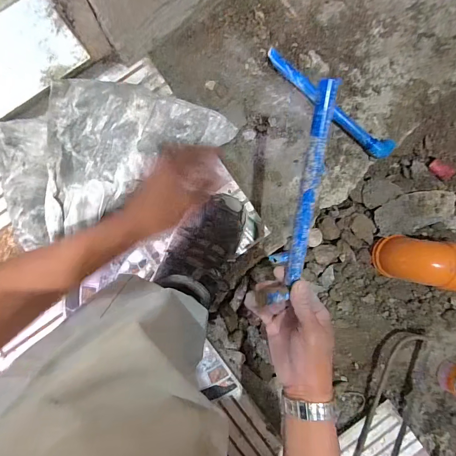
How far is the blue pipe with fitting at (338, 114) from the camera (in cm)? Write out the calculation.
Edge pixels: (268, 58), (390, 154)
Real size ≈ 29.8 cm
Size in the image = √((390 − 268)² + (154 − 58)²) = 155 px
Focal length ≈ 310 px
Distance = focal length × real size ÷ size in the image = 310 × 29.8 ÷ 155 = 59.6 cm
